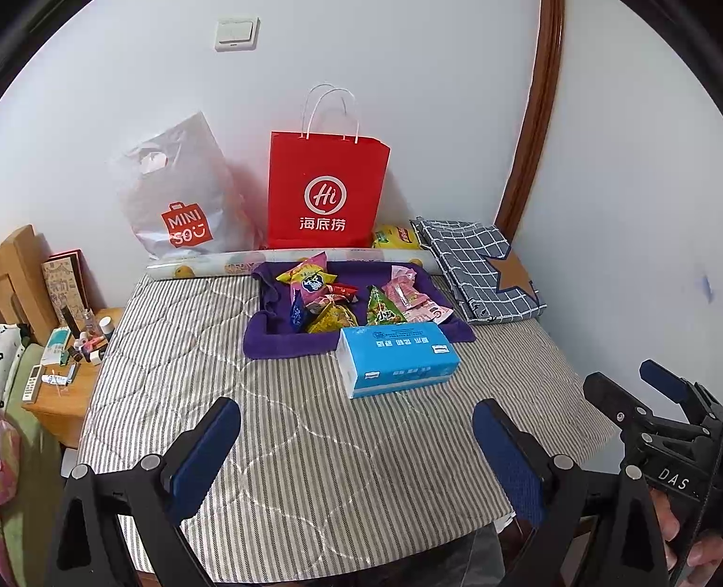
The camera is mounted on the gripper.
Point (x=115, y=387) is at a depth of 0.293 m.
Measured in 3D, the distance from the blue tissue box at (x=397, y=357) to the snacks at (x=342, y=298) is 0.152 m.
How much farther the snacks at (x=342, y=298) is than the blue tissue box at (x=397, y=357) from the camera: 0.107 m.
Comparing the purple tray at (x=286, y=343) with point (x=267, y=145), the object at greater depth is point (x=267, y=145).
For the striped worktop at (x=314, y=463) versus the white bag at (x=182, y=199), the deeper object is the white bag.
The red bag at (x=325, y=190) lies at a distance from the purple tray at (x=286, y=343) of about 0.323 m.
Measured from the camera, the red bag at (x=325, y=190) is 0.556 m away.
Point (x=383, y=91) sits 0.556 m from the camera.
